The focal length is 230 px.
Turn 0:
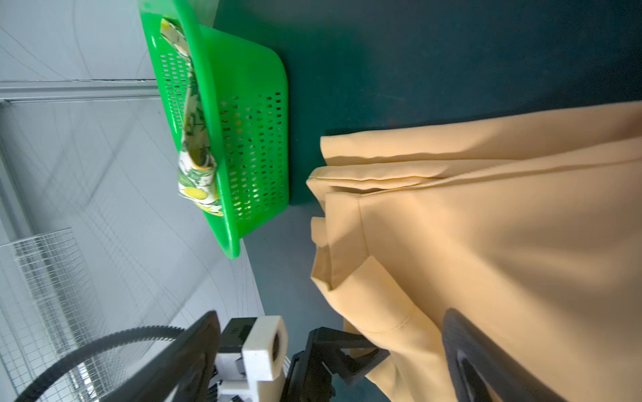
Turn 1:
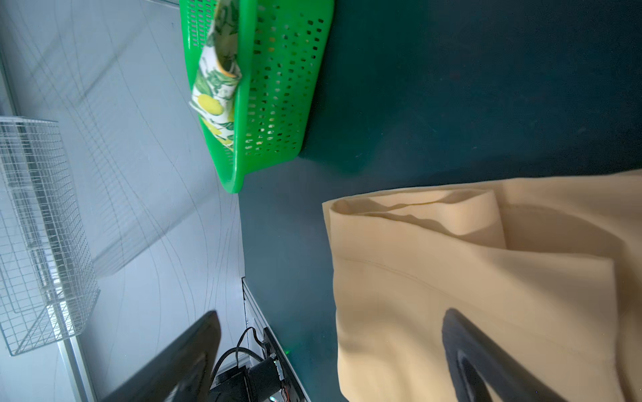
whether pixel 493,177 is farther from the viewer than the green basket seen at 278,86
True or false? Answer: false
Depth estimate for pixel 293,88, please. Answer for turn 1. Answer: 23.2 centimeters.
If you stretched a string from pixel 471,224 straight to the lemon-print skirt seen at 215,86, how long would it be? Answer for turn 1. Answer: It's about 19.1 centimeters.
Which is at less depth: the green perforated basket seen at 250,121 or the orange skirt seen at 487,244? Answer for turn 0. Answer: The orange skirt, I think.
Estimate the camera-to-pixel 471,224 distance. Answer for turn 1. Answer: Around 12.8 centimeters.
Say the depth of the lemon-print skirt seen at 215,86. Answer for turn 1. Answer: Roughly 16.5 centimeters from the viewpoint.
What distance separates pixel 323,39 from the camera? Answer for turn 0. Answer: 19.4 centimeters or so.
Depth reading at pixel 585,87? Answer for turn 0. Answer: Close to 8.8 centimeters.
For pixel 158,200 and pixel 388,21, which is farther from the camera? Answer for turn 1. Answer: Pixel 158,200 lies farther out.
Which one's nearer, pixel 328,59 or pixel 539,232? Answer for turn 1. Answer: Pixel 539,232 is in front.
